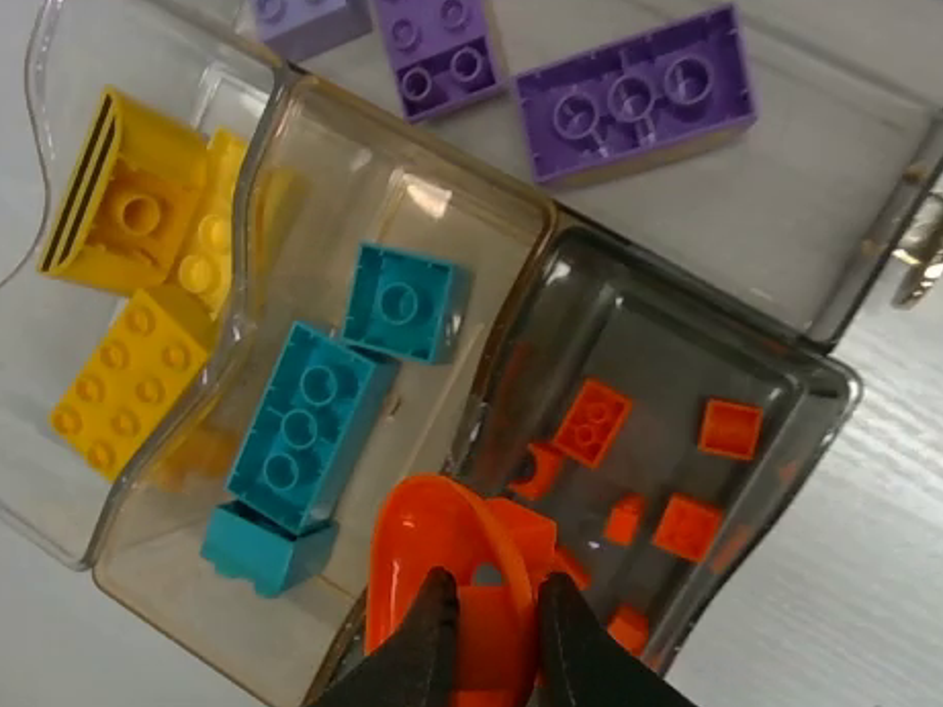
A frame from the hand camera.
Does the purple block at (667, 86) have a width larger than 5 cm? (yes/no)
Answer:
no
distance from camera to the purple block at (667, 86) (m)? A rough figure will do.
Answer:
approx. 0.22 m
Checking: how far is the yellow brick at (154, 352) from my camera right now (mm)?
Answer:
approx. 258 mm
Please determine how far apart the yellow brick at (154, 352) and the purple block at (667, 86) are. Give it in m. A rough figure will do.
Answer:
approx. 0.18 m
